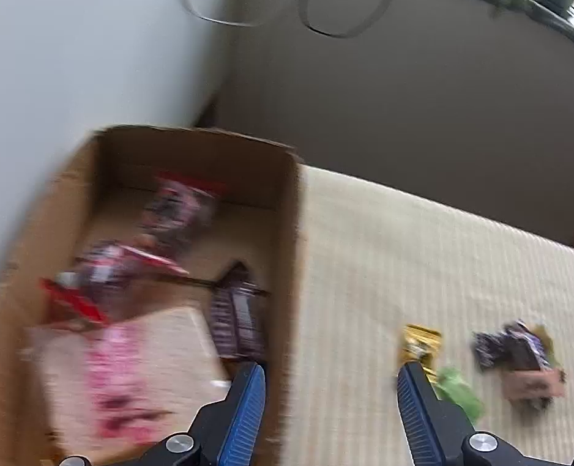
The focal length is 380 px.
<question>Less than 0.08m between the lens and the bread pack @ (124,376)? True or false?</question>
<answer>false</answer>
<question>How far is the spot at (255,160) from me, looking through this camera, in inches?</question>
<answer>The camera is 10.8in from the spot at (255,160).</answer>
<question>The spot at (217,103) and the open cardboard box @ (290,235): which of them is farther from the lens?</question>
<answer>It would be the spot at (217,103).</answer>
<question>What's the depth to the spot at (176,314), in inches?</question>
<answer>I'd estimate 7.8in.</answer>
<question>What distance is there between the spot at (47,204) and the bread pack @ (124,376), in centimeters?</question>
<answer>12.4cm</answer>
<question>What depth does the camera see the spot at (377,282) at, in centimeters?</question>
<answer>Somewhere near 27.6cm.</answer>
